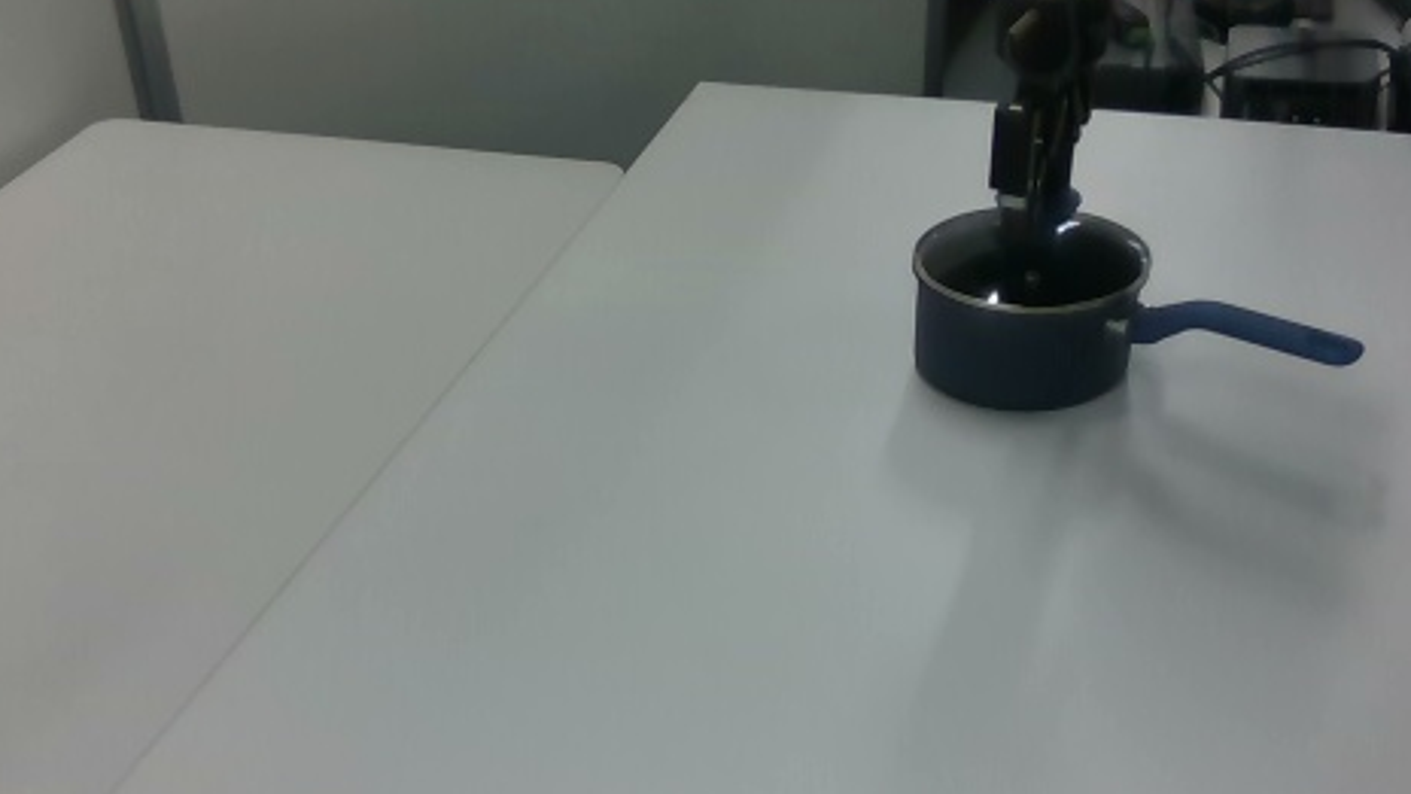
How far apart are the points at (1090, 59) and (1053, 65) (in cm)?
2.6
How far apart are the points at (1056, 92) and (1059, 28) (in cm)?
5.7
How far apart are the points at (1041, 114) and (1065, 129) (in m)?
0.08
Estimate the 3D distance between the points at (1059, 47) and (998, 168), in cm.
8.7
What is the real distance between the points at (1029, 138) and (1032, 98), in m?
0.04
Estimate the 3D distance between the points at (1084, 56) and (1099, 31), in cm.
1.9
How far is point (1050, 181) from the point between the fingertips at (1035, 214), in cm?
4.1
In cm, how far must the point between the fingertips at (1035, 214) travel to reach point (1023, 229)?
5.3
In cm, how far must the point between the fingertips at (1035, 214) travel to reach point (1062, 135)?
6.1
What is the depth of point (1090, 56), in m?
1.25
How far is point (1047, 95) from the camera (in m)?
1.26
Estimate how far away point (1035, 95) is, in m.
1.26
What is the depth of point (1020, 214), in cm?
129.7
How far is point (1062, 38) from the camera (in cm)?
123.2
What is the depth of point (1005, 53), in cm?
126.0
